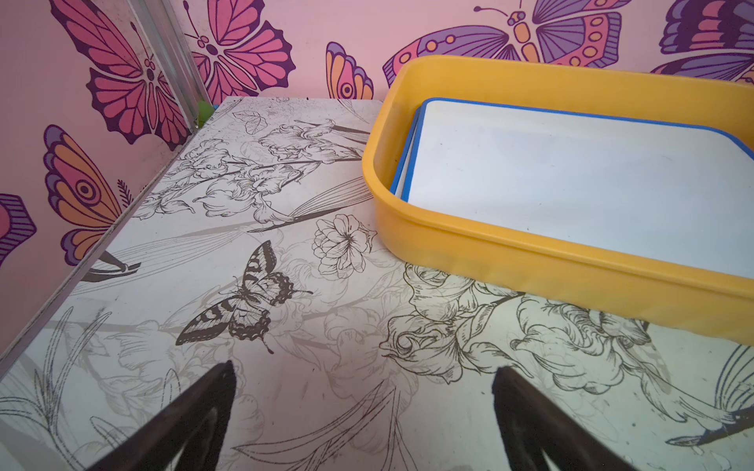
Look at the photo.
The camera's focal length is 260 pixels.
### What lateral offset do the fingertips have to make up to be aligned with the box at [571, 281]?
Right 125 millimetres

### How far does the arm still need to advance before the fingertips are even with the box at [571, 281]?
66 millimetres

